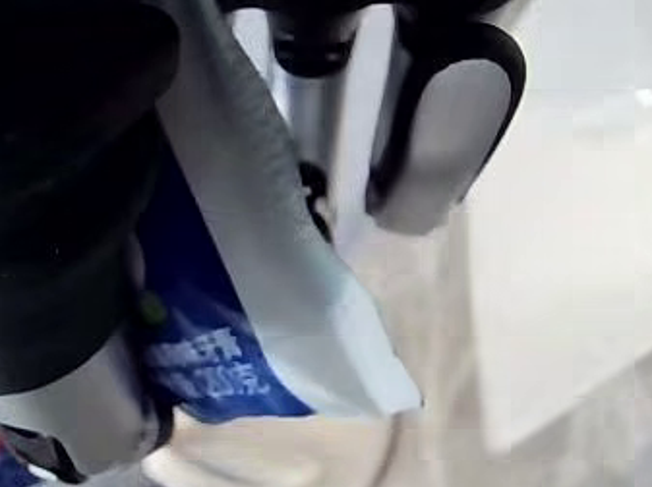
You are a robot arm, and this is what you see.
<question>Which of the tube at pixel column 206, row 329 or pixel column 20, row 377 is the shorter distance from the camera? Return JSON.</question>
<answer>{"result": "pixel column 20, row 377"}</answer>
<question>Which of pixel column 37, row 480 or pixel column 111, row 401 is the shorter distance from the camera? Return JSON.</question>
<answer>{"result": "pixel column 111, row 401"}</answer>
<question>Which of pixel column 393, row 93 or pixel column 264, row 194 is the shorter distance from the camera? Return JSON.</question>
<answer>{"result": "pixel column 264, row 194"}</answer>
<question>What depth does the camera see pixel column 293, row 373 at in centimeters? Return JSON.</question>
<answer>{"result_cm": 9.7}</answer>
<question>Depth estimate for pixel column 244, row 344, please. Answer in centimeters. Return JSON.</question>
<answer>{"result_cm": 9.5}</answer>
